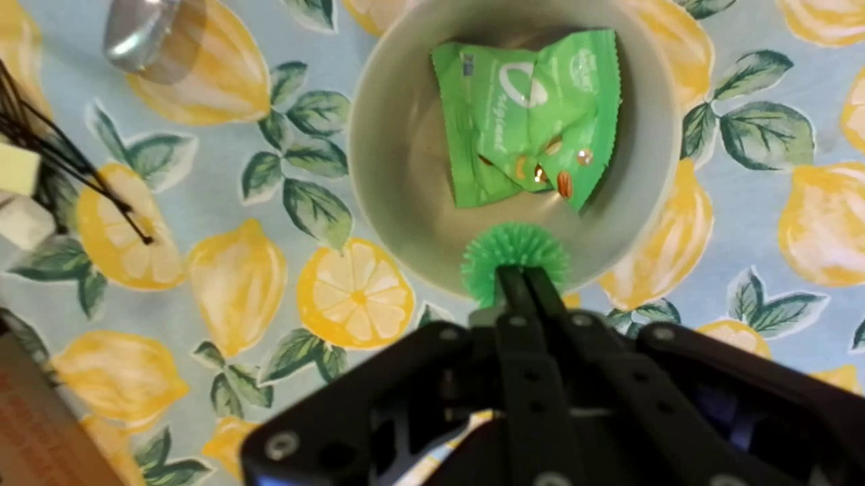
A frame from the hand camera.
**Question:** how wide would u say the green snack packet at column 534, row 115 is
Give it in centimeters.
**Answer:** 8.3 centimeters

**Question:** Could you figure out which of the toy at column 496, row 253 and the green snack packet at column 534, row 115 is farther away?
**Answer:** the green snack packet

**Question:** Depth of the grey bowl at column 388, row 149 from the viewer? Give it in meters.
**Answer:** 0.253 meters

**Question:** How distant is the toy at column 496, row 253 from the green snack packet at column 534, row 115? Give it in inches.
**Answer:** 3.7 inches

